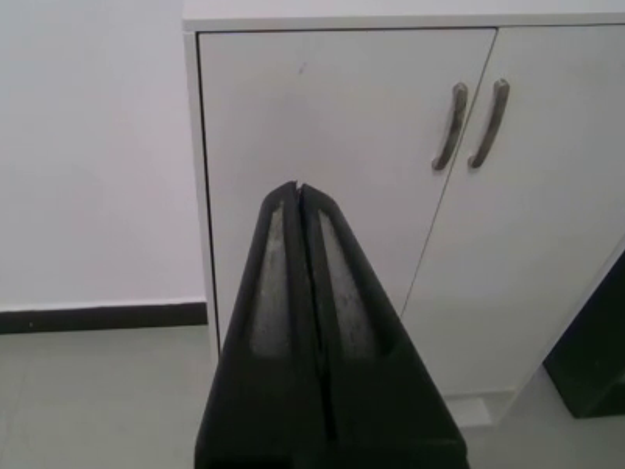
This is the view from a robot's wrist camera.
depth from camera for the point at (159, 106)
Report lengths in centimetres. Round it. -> About 80 cm.
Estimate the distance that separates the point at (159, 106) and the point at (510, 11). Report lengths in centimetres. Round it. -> ~54 cm
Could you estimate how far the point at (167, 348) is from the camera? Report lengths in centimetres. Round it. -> Somewhere near 115 cm.
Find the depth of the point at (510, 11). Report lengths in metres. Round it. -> 0.47 m.
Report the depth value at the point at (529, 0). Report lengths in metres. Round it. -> 0.50 m or so.
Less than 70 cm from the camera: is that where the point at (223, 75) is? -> Yep
